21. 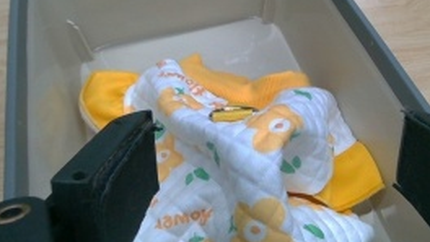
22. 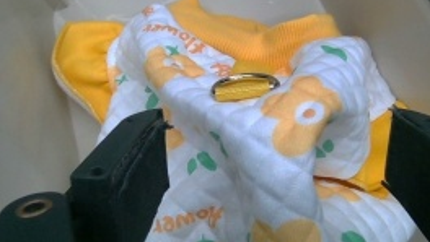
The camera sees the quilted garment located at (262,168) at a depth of 4.1 inches.
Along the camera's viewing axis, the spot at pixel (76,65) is 8.0 inches out.
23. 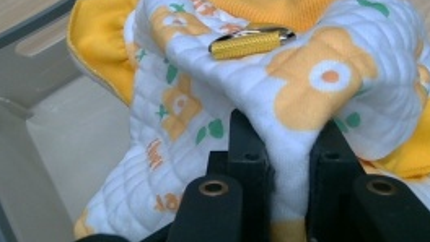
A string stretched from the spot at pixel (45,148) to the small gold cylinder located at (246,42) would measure 12.0 inches.
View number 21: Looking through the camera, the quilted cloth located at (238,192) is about 5.7 inches away.
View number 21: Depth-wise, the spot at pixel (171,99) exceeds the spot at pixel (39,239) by 5.6 inches.
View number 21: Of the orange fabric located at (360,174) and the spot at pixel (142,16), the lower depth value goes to the orange fabric located at (360,174).
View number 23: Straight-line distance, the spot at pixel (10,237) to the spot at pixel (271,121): 8.9 inches.
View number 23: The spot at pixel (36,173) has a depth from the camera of 12.7 inches.
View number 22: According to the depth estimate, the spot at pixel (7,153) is 5.7 inches from the camera.
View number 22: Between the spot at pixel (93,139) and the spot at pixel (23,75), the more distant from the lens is the spot at pixel (93,139).
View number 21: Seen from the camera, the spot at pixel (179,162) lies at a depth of 8.0 inches.
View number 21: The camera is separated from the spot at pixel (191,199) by 7.1 inches.
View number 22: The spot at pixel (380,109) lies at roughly 6.8 inches from the camera.
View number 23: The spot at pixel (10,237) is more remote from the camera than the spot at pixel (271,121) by 6.1 inches.
